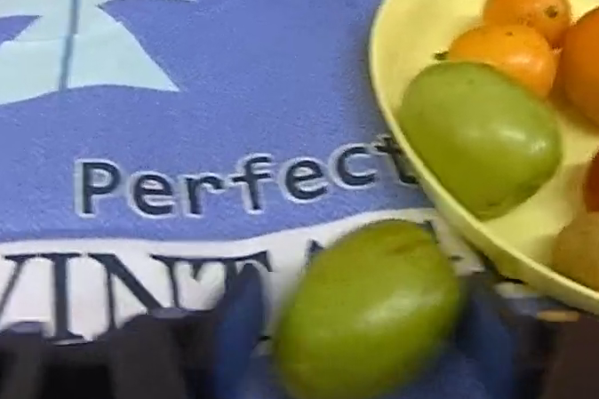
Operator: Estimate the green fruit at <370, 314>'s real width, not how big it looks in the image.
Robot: Roughly 4.6 centimetres
